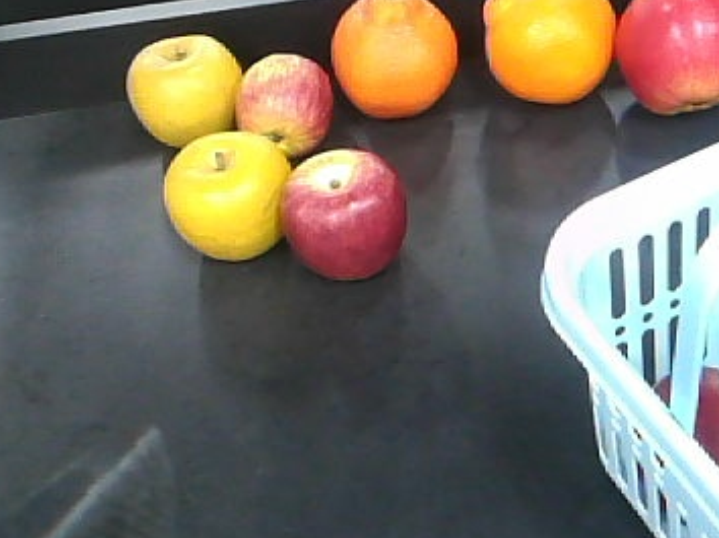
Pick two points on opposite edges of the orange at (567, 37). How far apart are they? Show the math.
Actual span ≈ 8.7 cm
Opposite edges: (486, 37), (612, 37)
Span in the image = 612 − 486 = 126 px
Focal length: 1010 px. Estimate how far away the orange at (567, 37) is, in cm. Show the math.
Depth = focal length × actual span ÷ span in the image = 1010 × 8.7 ÷ 126 = 69.7 cm
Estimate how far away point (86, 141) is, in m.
0.756
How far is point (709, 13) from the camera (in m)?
0.654
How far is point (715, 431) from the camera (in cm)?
43.8
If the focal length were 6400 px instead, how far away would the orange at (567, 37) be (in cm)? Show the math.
Depth = focal length × actual span ÷ span in the image = 6400 × 8.7 ÷ 126 = 441.9 cm
